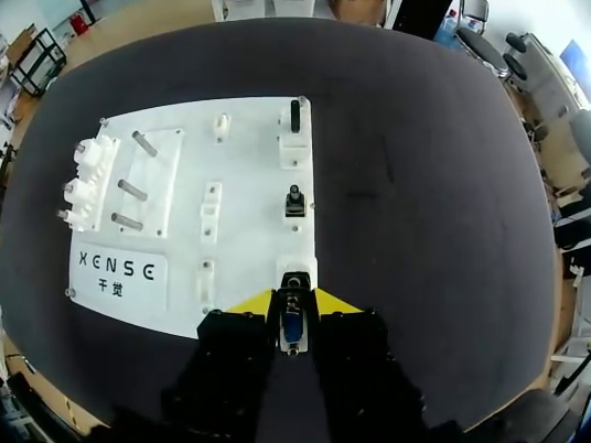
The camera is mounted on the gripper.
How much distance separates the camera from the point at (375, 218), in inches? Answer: ~8.6 inches
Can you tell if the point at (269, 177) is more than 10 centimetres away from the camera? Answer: Yes
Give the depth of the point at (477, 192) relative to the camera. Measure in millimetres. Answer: ~229 millimetres
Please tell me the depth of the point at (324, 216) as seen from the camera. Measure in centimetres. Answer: ~21.7 centimetres
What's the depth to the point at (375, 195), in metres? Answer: ~0.223 metres
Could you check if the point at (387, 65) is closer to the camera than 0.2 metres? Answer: No
